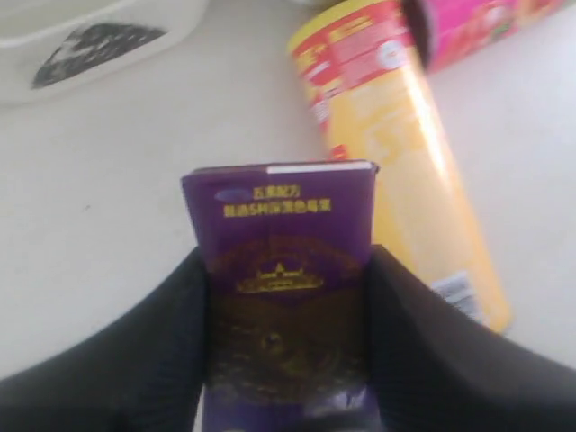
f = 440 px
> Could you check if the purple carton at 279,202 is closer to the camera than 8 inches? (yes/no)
Yes
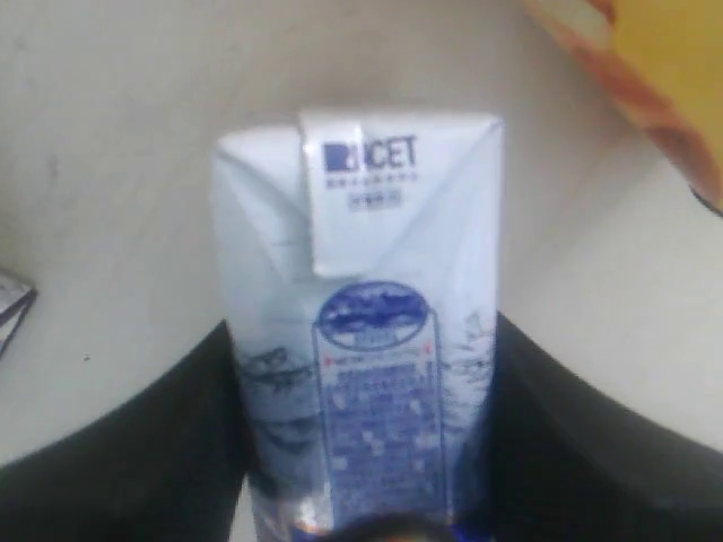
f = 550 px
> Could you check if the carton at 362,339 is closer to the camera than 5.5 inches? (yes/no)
Yes
